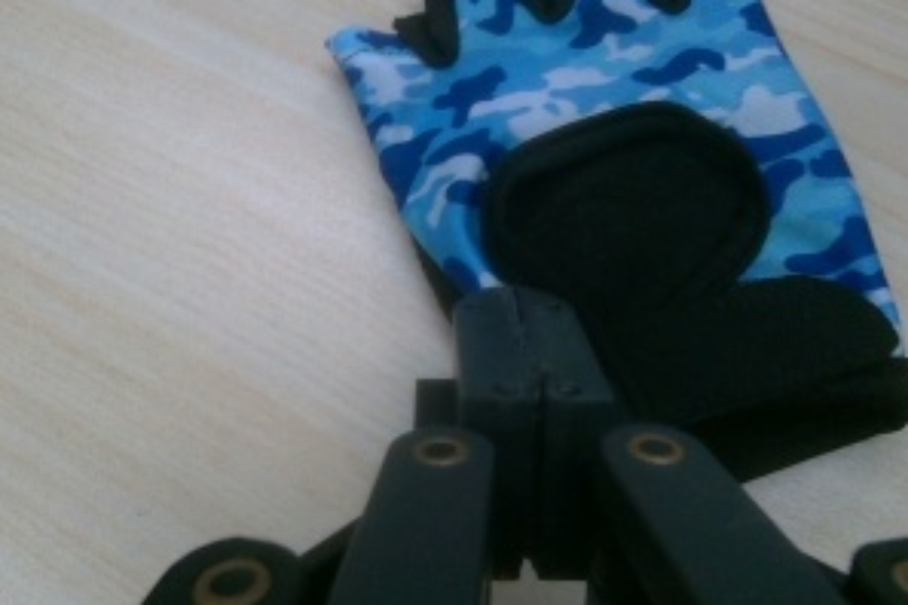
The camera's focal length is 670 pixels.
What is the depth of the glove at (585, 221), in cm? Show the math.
Actual size ≈ 8.4 cm
Opposite edges: (454, 284), (819, 112)
Size in pixels = √((819 − 454)² + (284 − 112)²) = 403 px
Distance from the camera = focal length × actual size / size in pixels = 670 × 8.4 / 403 = 14.0 cm
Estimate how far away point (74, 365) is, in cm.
13.1
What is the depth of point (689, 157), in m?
0.14
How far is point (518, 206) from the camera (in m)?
0.13
